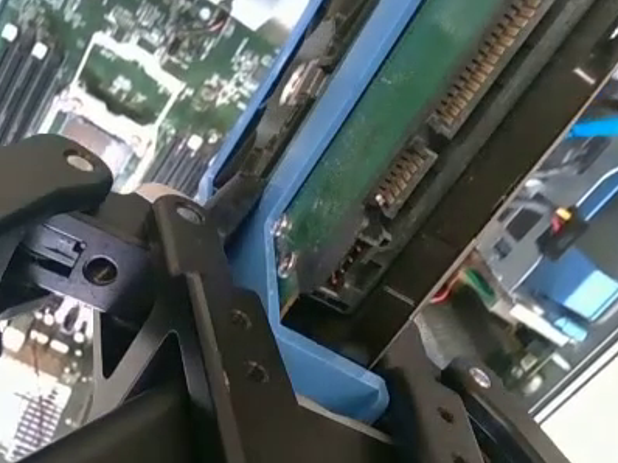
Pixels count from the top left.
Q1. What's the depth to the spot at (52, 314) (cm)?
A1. 49.9

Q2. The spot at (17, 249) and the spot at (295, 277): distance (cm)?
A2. 5.1

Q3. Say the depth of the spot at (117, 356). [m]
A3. 0.106

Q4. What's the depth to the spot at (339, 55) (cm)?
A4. 14.5

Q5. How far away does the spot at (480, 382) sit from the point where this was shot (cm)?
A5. 12.1

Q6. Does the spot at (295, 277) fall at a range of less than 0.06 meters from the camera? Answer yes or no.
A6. no

